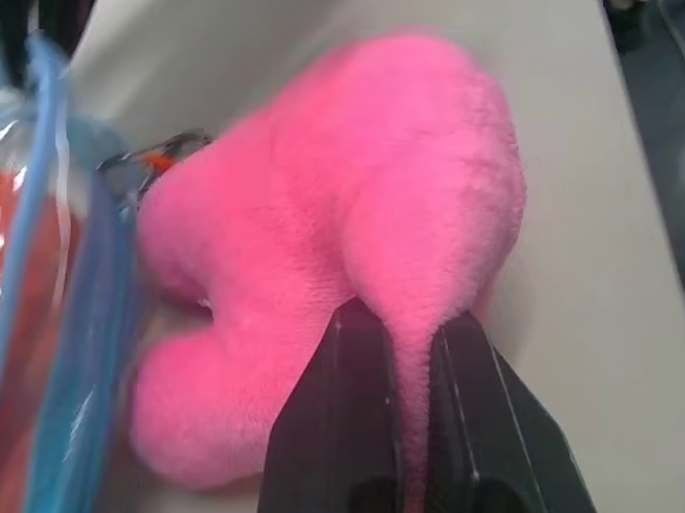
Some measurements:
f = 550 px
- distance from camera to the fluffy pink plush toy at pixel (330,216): 3.9 in
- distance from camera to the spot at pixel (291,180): 4.3 in
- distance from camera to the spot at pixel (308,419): 2.5 in
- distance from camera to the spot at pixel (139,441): 4.7 in
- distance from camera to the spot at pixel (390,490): 2.3 in
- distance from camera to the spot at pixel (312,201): 4.1 in
